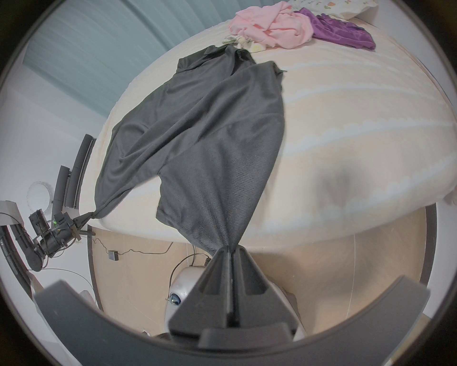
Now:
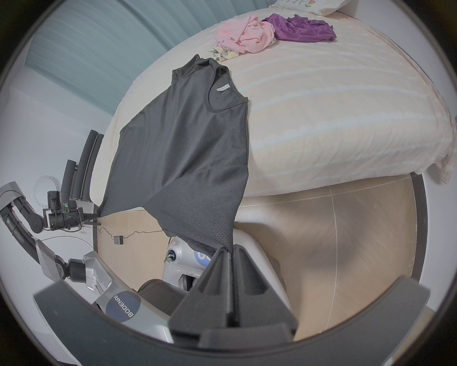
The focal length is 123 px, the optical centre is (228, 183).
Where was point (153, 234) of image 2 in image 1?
[150, 256]
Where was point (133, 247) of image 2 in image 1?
[129, 267]
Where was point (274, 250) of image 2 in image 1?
[290, 282]
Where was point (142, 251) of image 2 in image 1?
[139, 271]
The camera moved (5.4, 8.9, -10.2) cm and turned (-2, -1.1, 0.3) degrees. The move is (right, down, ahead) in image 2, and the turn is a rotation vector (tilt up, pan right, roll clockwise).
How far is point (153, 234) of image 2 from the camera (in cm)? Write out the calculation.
Same point in image 1: (150, 256)
Lens distortion: too large to triangulate
Depth ≈ 82.6 cm
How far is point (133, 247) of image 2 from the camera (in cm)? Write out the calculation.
Same point in image 1: (129, 267)
Lens distortion: too large to triangulate
Depth ≈ 90.9 cm
